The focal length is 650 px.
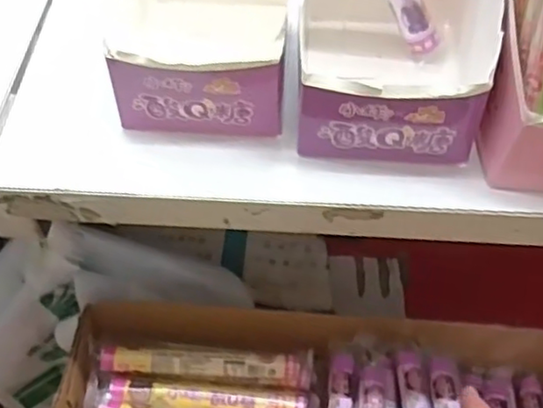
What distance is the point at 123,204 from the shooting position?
0.319m

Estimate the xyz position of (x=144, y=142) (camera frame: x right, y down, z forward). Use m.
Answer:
(-0.065, -0.031, 0.332)

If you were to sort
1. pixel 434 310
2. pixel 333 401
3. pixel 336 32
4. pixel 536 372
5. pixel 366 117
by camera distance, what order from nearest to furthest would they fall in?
pixel 366 117, pixel 336 32, pixel 333 401, pixel 536 372, pixel 434 310

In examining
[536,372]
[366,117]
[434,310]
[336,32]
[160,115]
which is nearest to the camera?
[366,117]

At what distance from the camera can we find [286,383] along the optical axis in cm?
49.4

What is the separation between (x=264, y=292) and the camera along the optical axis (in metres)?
0.642

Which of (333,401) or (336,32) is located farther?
(333,401)

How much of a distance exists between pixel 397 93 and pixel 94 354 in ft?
1.029

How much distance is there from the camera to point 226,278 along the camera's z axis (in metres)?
0.609

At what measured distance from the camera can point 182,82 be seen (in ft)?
0.972

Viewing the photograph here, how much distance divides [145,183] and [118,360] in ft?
0.673

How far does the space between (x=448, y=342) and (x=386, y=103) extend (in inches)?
11.11

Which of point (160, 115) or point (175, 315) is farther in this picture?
point (175, 315)

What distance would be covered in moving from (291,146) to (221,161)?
35mm

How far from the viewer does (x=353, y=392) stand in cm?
47.4

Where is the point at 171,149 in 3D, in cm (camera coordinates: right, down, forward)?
(-5.1, -2.7, 32.7)

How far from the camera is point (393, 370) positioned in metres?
0.485

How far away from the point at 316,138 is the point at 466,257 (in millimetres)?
390

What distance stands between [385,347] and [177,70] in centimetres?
29.6

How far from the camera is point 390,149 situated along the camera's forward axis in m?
0.310

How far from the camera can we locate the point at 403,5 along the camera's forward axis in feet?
1.091

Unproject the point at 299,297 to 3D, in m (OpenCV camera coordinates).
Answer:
(0.027, 0.091, 0.640)

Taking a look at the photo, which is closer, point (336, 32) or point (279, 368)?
point (336, 32)
